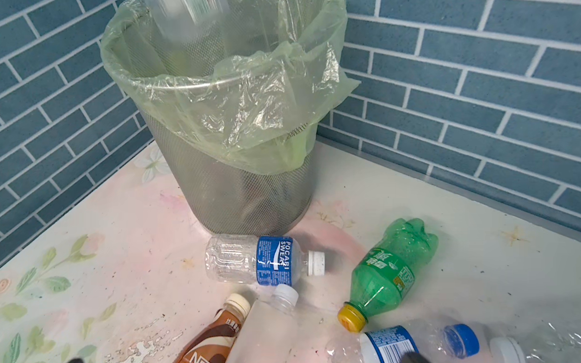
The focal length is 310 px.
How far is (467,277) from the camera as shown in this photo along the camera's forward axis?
453 millimetres

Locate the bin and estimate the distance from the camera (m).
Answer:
(244, 190), 0.405 m

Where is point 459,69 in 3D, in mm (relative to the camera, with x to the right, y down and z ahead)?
(215, -137, 460)

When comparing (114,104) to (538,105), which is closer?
(538,105)

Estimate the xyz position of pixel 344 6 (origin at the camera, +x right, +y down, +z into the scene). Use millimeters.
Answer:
(48, -157, 321)

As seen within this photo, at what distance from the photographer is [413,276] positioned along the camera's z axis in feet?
1.33

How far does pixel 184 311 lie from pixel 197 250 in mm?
96

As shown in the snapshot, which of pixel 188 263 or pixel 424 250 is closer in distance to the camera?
pixel 424 250

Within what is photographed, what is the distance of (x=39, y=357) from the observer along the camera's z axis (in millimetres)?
385

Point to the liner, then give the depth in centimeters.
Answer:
(268, 118), 27.2 centimeters

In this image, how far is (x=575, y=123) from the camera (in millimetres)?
430

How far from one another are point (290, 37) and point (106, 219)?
440 millimetres

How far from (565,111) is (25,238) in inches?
34.78

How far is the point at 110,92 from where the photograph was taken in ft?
2.02

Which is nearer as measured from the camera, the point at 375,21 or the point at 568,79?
the point at 568,79

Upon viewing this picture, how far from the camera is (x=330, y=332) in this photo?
1.346ft

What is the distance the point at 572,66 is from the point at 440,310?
0.29m

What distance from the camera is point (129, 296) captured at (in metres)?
0.44

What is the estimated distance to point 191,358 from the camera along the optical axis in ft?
1.10
